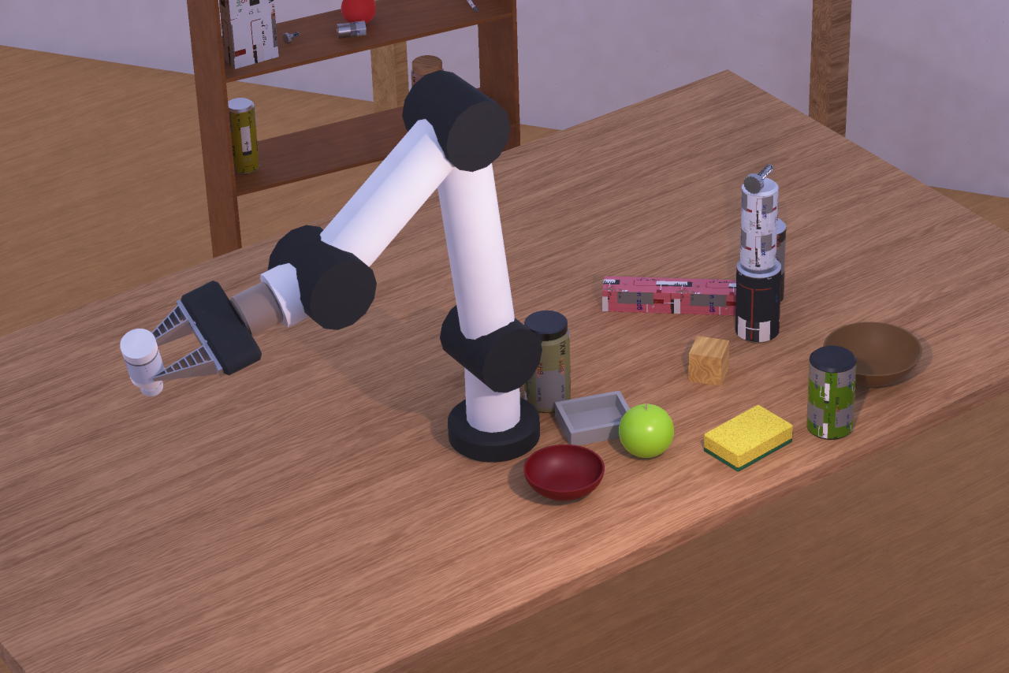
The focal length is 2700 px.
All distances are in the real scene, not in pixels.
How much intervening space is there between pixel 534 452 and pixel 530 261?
56.7 centimetres

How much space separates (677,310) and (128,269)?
7.146 feet

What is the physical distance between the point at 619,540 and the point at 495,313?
0.354 m

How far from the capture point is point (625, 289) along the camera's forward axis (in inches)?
161.87

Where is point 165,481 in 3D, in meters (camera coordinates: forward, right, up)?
(3.795, -0.476, -0.204)

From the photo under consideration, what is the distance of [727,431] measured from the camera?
3806 mm

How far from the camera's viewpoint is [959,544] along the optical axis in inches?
200.11

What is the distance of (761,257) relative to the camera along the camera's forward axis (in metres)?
3.969

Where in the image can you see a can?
(757,303)

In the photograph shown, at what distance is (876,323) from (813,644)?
102.4 cm

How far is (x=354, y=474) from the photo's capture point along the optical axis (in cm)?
379.6

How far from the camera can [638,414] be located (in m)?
3.778

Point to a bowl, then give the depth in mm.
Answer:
(878,351), 4000 mm

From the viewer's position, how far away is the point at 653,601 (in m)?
4.965

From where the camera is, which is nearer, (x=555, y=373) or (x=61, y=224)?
(x=555, y=373)

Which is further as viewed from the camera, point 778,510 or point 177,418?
point 778,510

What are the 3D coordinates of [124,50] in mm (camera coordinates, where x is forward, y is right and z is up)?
(6803, -955, 721)

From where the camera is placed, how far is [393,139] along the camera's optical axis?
5.016 meters

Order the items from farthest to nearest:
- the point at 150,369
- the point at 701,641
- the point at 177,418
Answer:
the point at 701,641 > the point at 177,418 > the point at 150,369
